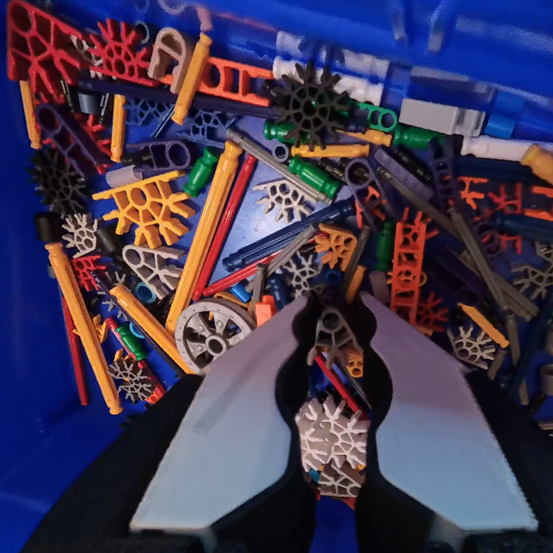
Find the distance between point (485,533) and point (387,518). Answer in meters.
About 0.017 m
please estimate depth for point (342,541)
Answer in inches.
About 6.7 in
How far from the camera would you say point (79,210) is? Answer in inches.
About 6.7 in
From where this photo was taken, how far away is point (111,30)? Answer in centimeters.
About 13.9 cm
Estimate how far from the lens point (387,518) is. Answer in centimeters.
About 6.2 cm
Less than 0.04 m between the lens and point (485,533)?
No
